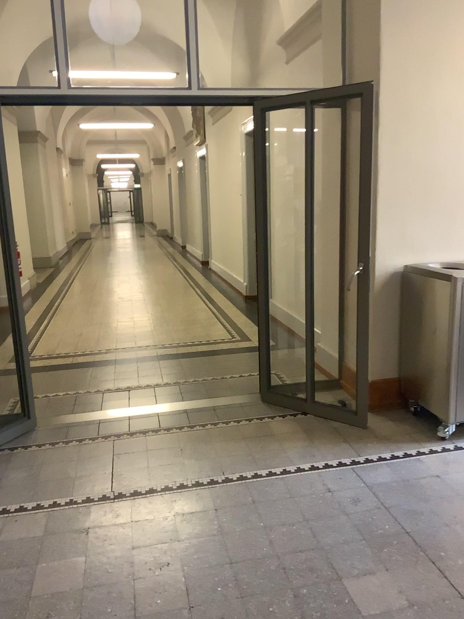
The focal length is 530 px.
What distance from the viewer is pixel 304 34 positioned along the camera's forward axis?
15.4ft

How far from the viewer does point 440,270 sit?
342 cm

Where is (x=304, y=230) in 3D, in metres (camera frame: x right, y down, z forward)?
(0.52, -0.57, 3.84)

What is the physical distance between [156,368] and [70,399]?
34.3 inches

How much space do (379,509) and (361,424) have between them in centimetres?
92

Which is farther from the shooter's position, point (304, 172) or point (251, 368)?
point (251, 368)

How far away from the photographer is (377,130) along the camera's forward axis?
327 centimetres

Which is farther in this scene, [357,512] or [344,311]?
[344,311]

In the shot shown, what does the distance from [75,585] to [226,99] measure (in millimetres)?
2884

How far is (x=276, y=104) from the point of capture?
345 cm

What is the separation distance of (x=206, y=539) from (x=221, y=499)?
1.05 ft

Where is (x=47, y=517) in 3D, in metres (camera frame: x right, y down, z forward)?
(-0.89, 1.00, 2.59)

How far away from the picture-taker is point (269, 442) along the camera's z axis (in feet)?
10.9

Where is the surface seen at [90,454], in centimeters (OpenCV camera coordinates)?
(-85, 87, 321)

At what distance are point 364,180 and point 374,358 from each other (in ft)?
4.21

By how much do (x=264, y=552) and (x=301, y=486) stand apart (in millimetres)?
564

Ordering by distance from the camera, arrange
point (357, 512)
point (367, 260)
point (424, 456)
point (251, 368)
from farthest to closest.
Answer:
point (251, 368) > point (367, 260) > point (424, 456) > point (357, 512)

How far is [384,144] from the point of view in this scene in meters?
3.41

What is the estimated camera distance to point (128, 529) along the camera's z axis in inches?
97.6

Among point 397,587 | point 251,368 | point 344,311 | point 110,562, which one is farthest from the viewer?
point 251,368

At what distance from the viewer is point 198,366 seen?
478 centimetres

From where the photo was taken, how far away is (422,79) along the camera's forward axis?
337 cm

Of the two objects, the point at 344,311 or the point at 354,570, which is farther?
the point at 344,311
